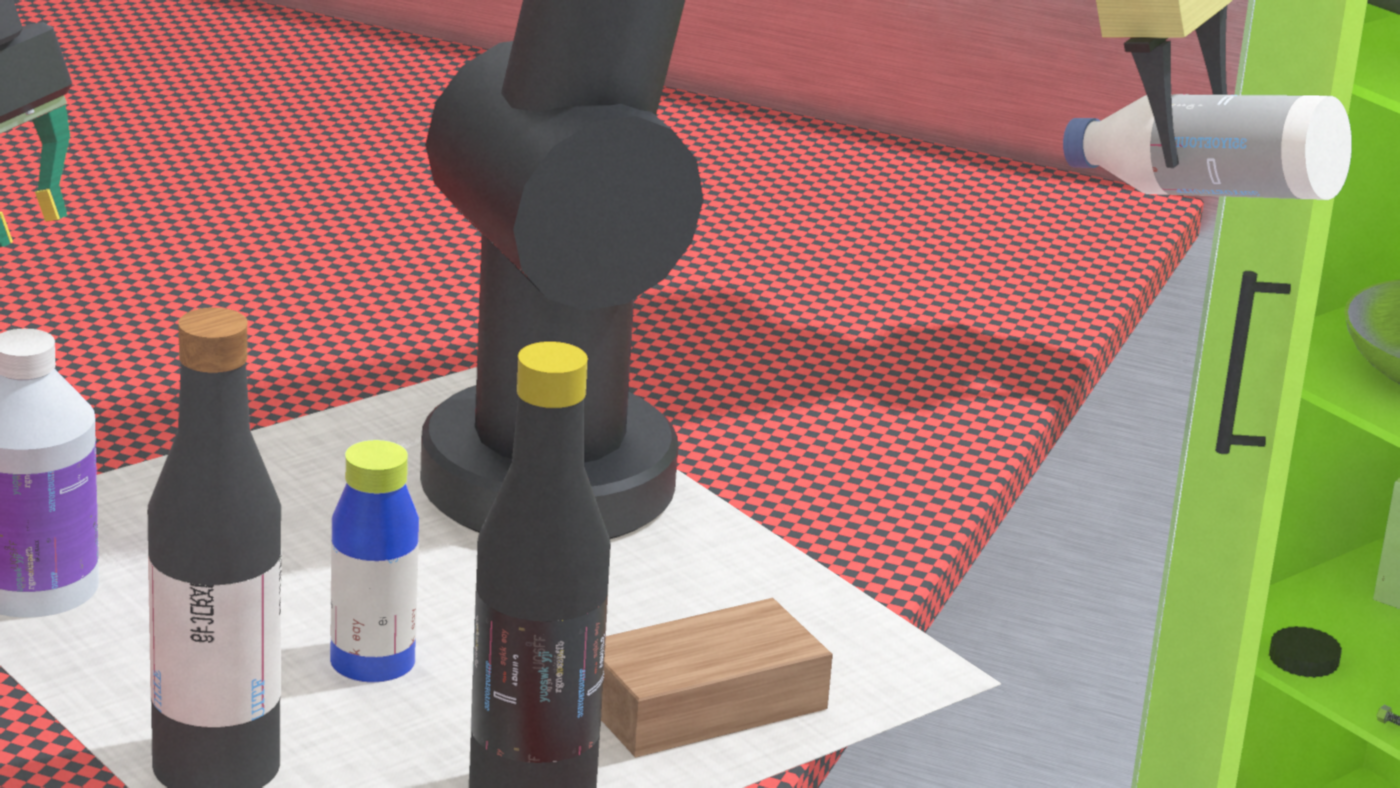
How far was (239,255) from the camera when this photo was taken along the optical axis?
78.66 inches

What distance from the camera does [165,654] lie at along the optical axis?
1438mm

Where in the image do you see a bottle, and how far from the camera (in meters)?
[541, 594], 1.397 meters

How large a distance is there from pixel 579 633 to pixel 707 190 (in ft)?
2.514

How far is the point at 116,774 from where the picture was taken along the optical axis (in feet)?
4.850

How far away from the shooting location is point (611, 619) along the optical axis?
163.1 centimetres

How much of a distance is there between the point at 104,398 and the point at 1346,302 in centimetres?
125.8

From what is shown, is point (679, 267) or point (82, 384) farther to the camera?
point (679, 267)

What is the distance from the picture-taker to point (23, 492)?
1.564 metres

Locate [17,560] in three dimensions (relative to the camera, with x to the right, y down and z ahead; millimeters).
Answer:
(-341, 83, 1581)

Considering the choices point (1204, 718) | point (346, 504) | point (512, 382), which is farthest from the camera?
point (1204, 718)

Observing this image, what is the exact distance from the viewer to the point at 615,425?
1713 mm

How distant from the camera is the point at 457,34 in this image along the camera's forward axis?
2.352 meters

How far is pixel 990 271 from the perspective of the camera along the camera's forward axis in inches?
80.65

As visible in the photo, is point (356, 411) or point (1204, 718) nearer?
point (356, 411)

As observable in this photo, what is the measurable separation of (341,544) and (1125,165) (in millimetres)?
576

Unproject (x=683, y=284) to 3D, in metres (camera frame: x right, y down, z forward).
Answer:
(-0.010, -0.069, 2.001)

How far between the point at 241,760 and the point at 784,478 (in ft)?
1.408
